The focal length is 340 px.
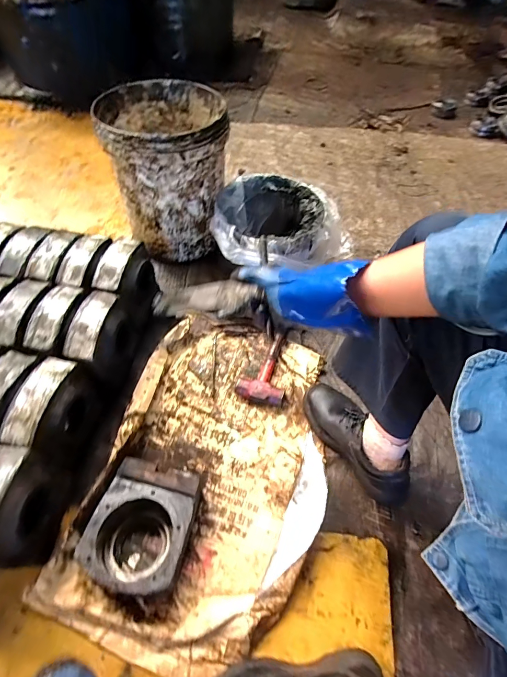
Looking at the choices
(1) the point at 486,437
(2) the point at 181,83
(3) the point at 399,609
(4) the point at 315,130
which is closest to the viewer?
(1) the point at 486,437

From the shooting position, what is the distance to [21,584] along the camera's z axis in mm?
579

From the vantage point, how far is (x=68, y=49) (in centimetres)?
124.3

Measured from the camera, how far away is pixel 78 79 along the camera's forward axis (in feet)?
4.375

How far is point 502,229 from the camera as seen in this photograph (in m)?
0.319

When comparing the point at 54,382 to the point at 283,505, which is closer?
the point at 54,382

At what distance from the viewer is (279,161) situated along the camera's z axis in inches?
48.95

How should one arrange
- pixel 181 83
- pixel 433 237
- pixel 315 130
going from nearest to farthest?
pixel 433 237, pixel 181 83, pixel 315 130

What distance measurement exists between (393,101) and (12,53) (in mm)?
1445

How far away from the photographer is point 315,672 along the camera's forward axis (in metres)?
0.488

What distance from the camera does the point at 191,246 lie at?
924 millimetres

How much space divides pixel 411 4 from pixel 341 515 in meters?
2.257

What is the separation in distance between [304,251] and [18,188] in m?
0.951

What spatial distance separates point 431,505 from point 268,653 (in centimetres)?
38.7

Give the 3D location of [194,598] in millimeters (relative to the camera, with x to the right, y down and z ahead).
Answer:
(-97, 428, 567)

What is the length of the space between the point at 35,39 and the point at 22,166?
1.564ft

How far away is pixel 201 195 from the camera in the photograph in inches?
32.45

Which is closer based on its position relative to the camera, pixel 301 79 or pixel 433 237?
pixel 433 237

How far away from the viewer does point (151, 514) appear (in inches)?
24.71

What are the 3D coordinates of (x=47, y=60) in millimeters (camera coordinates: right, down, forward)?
(-757, -1020, 1267)

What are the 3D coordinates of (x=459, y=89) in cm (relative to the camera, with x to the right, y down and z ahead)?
(84.5, -102.1, 141.2)

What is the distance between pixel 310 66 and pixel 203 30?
0.489 m

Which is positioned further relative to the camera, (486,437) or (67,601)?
(67,601)
